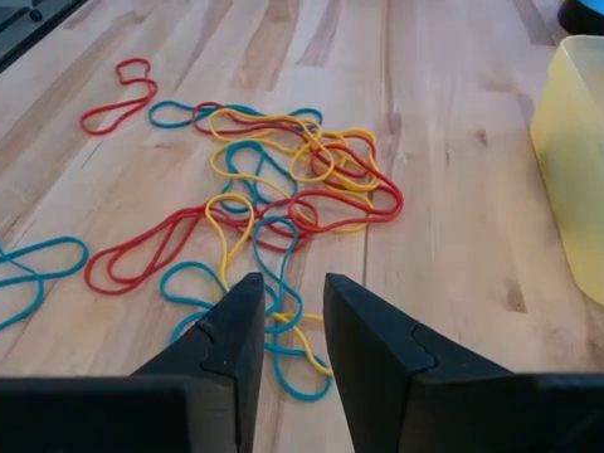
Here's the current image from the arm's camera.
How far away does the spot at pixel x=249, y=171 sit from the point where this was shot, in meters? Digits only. 0.293
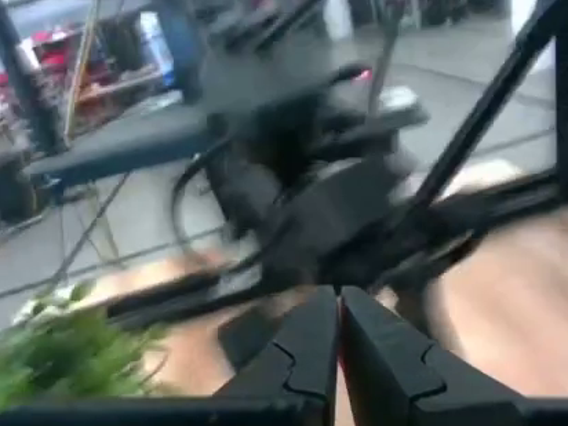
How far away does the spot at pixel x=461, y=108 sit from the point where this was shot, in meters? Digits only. 3.152
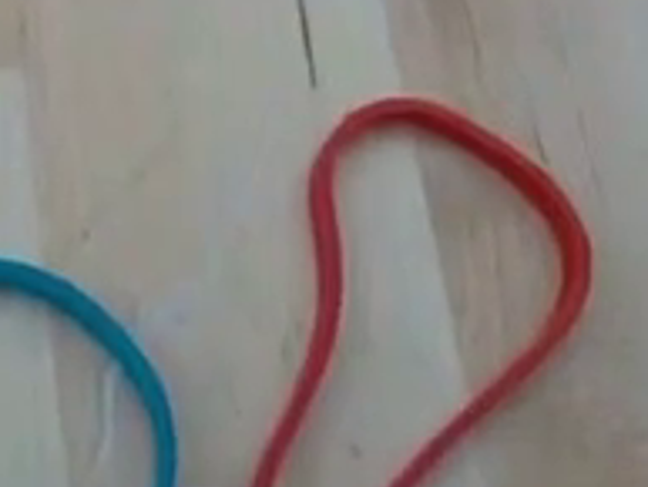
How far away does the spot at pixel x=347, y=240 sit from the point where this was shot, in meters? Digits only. 0.125
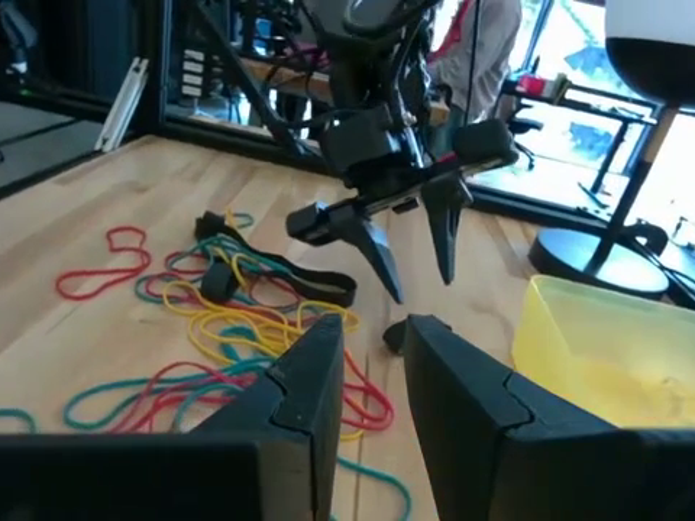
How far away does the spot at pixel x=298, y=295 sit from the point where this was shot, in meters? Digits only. 0.405
